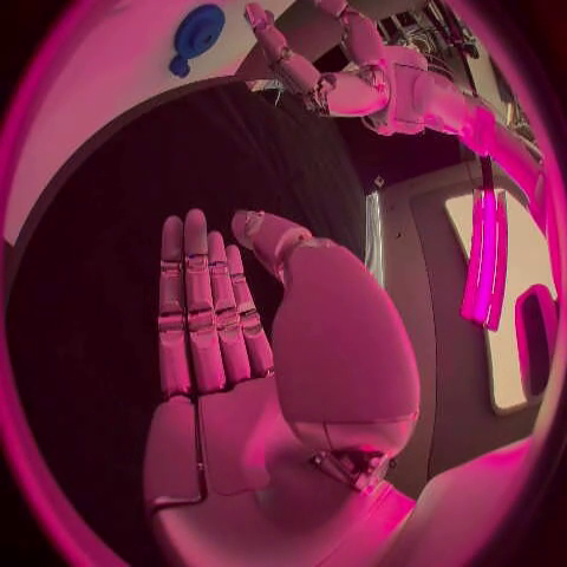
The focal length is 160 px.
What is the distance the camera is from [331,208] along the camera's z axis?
130.5cm

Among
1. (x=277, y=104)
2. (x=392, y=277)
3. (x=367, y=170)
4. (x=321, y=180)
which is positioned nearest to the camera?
(x=277, y=104)

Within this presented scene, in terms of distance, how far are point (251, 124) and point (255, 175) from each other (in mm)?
272

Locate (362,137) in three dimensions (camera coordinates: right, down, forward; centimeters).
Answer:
(132.3, -187.4, 195.5)

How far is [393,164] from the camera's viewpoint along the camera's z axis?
6.769 ft

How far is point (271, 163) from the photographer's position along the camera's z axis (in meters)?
0.796

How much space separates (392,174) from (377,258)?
4.811ft

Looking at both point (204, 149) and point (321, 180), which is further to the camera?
point (321, 180)

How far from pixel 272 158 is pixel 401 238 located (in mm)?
1953

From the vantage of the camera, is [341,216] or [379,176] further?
[379,176]

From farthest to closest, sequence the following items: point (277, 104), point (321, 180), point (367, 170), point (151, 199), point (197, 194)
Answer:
1. point (367, 170)
2. point (321, 180)
3. point (277, 104)
4. point (197, 194)
5. point (151, 199)

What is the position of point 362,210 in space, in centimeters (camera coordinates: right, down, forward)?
(123.2, -86.2, 210.9)

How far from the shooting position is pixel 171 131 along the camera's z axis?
0.409 meters

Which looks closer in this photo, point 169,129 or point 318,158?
point 169,129

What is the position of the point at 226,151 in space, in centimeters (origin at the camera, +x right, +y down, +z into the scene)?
(-23.8, -46.2, 58.7)

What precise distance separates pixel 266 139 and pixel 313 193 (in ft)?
1.580

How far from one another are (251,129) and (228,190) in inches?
14.76

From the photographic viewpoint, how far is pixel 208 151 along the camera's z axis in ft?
1.724

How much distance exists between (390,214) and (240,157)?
238.0 cm

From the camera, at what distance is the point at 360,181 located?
2.329m

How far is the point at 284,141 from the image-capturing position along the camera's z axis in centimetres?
89.7

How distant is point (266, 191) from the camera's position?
0.759m

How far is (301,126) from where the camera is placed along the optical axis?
1090mm
